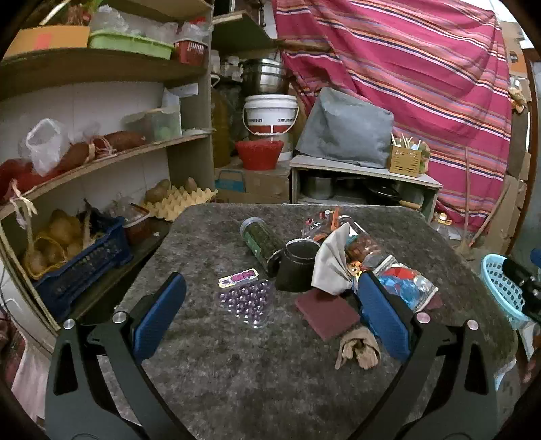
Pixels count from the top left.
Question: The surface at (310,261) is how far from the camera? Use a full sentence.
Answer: The surface at (310,261) sits 0.291 m from the camera.

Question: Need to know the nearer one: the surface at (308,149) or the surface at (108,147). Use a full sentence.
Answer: Depth-wise, of the surface at (308,149) and the surface at (108,147), the nearer is the surface at (108,147).

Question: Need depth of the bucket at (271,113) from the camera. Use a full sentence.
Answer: Relative to the camera, the bucket at (271,113) sits at a depth of 1.001 m.

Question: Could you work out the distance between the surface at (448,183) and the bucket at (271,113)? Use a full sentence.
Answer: Between the surface at (448,183) and the bucket at (271,113), the distance is 1.297 m.

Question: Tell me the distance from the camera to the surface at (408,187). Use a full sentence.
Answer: The estimated depth of the surface at (408,187) from the camera is 0.907 m.

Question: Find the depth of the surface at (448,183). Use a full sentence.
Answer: Relative to the camera, the surface at (448,183) sits at a depth of 1.062 m.

